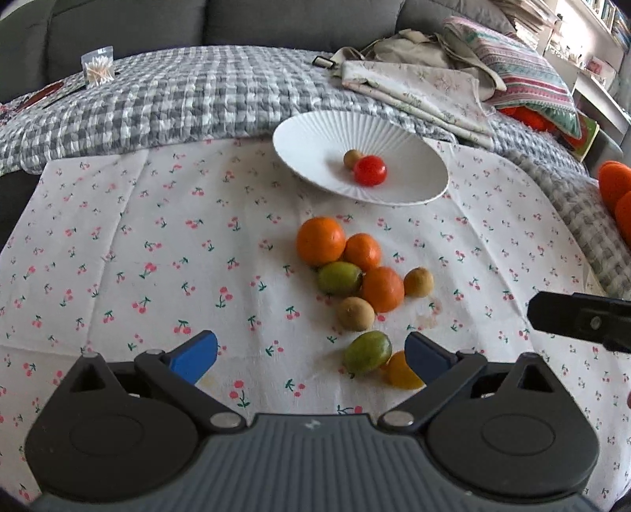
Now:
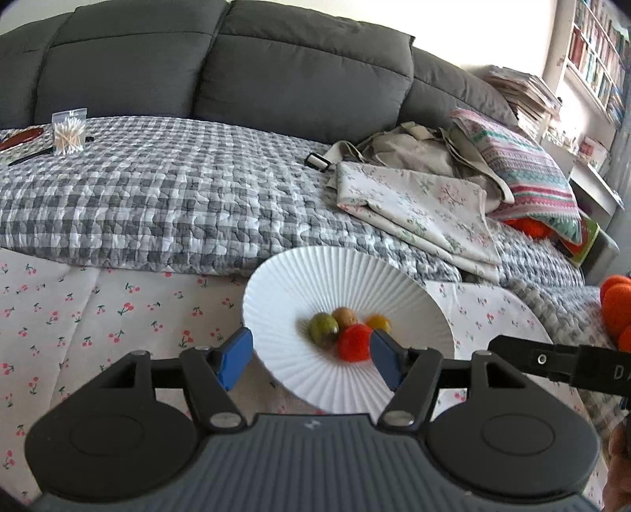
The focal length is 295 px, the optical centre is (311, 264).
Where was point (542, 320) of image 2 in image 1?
[538, 182]
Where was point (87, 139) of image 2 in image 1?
[114, 73]
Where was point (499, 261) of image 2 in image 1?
[493, 133]
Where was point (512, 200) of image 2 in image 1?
[503, 87]
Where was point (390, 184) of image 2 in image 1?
[389, 75]
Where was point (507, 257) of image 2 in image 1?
[503, 134]
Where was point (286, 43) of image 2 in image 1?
out of view
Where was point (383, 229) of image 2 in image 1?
[383, 101]
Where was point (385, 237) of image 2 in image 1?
[386, 107]
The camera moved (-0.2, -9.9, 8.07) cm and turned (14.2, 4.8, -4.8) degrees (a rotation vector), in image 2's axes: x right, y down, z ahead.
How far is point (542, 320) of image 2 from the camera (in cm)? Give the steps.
In image 1: (538, 182)
Lens distortion: too large to triangulate
Depth ≈ 35.4 cm
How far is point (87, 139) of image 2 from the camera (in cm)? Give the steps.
In image 1: (114, 73)
Lens distortion: too large to triangulate
Depth ≈ 43.2 cm
